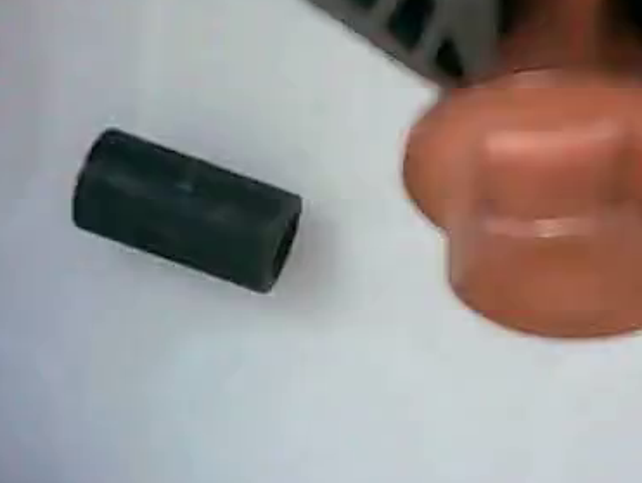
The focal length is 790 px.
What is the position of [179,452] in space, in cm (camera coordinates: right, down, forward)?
(-5.1, 7.7, 28.8)

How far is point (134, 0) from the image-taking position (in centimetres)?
28.2

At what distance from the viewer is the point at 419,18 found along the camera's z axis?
7.4cm

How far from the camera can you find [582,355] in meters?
0.288

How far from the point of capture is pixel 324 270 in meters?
0.286

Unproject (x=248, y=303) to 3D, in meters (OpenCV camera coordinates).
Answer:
(-0.026, 0.023, 0.286)

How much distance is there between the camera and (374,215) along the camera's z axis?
0.938ft

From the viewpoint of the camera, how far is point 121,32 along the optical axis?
0.282m

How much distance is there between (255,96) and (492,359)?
12.9cm

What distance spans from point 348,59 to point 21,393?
167 mm

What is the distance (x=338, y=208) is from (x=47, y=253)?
0.105m

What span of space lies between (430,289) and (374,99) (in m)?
0.072

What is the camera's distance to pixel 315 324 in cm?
28.7

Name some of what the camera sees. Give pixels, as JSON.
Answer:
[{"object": "copper bolt", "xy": [575, 194]}]

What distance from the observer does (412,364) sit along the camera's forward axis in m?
0.288
